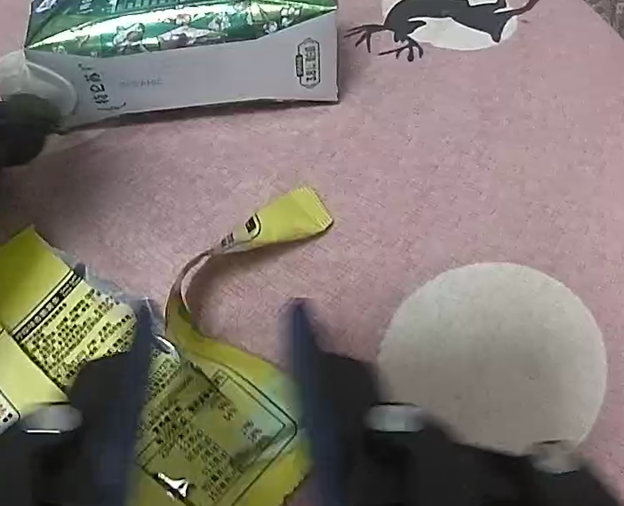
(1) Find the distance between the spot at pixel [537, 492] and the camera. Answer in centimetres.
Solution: 7.2 cm.
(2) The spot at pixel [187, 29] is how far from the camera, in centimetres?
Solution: 17.1 cm.
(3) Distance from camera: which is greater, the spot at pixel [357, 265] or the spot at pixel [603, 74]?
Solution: The spot at pixel [603, 74].
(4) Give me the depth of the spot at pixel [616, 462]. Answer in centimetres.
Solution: 13.0 cm.
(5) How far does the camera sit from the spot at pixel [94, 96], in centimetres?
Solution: 18.8 cm.
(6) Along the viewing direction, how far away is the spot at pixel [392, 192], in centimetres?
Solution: 18.6 cm.
